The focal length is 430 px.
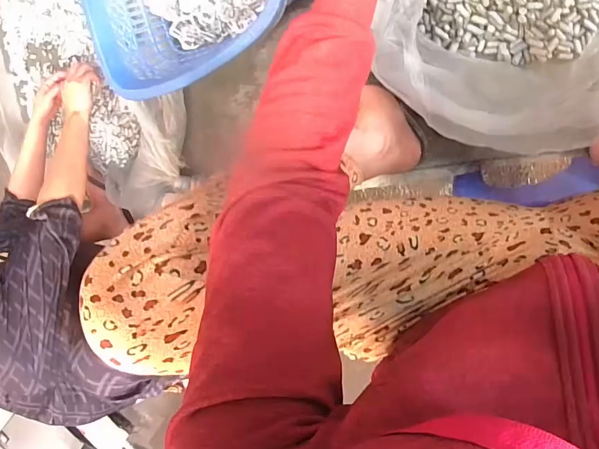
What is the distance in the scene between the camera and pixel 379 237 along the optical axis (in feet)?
1.279

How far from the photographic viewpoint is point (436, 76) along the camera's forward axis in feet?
1.404

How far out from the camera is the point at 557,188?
0.435m

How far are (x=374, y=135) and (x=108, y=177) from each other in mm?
723

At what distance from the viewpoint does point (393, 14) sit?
0.442 m

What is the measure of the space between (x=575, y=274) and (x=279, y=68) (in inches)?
10.01

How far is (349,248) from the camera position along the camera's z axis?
0.382 meters

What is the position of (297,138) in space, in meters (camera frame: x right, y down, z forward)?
(-0.003, -0.059, 0.292)

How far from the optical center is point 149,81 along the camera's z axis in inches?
22.42

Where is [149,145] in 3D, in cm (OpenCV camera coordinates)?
(-28.0, -13.6, 73.9)

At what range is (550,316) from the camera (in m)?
0.199

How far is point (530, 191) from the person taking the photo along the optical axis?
461mm

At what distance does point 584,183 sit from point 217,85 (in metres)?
0.602

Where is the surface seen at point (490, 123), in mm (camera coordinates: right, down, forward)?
(205, -111, 420)

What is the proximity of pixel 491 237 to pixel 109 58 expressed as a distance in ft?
1.858

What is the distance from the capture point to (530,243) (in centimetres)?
34.0
